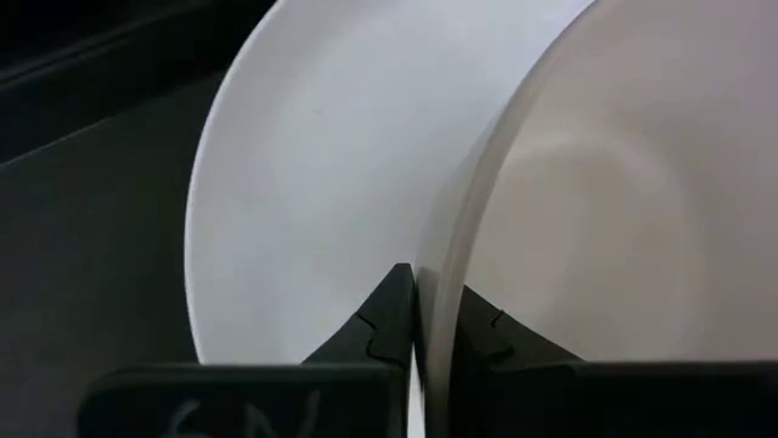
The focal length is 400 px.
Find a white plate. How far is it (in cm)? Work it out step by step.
Pixel: (368, 85)
Edge pixels: (231, 69), (429, 203)
Size in the image = √((429 − 231)² + (203 − 69)²) = 239 px
True size ≈ 8.8 cm
Depth = focal length × true size / size in the image = 400 × 8.8 / 239 = 14.7 cm
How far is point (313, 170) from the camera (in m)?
0.146
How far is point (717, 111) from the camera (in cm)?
12.5
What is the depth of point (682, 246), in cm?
14.4
